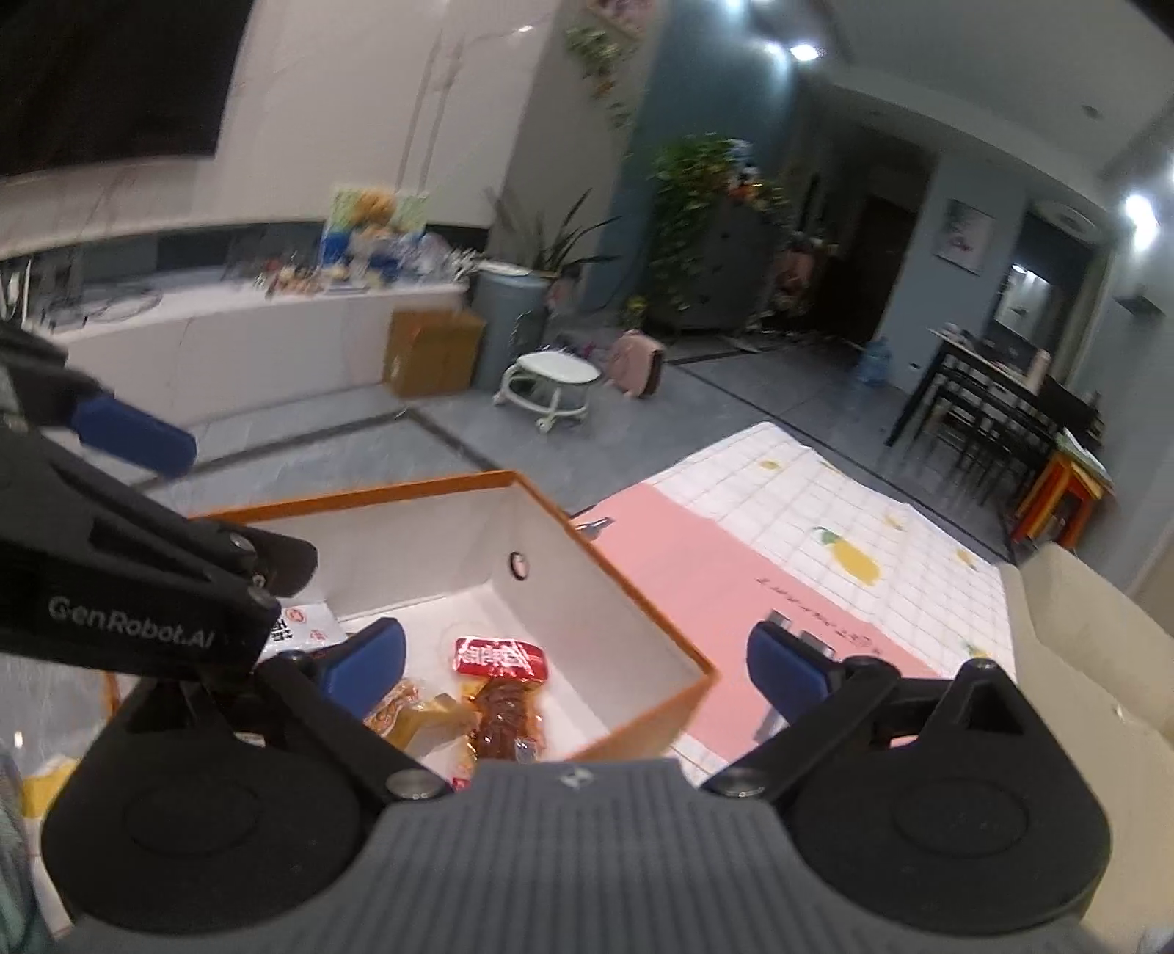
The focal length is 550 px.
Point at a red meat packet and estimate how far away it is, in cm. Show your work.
Location: (502, 657)
Endpoints: (453, 653), (548, 663)
Size in pixels = √((548 - 453)² + (663 - 653)²) = 96 px
Physical size ≈ 6.7 cm
Distance from the camera = focal length × physical size / size in pixels = 550 × 6.7 / 96 = 38.4 cm
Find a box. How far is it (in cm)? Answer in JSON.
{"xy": [626, 592], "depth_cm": 33.3}
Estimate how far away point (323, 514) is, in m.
0.311
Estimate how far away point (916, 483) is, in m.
2.491
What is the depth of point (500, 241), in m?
2.056
